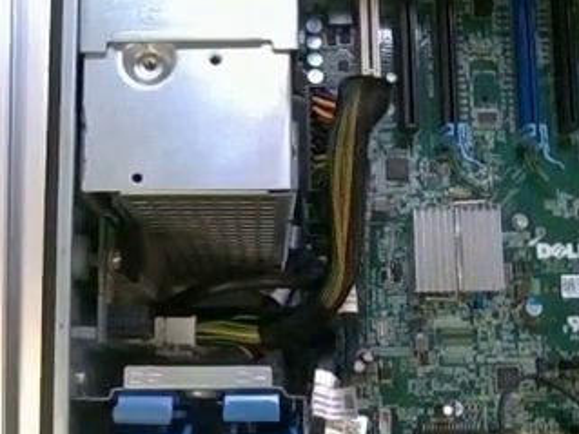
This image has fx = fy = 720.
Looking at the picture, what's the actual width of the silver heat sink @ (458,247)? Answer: ~0.042m
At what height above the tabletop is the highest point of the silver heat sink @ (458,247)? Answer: ~0.031m
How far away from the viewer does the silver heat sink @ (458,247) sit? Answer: ~0.346m
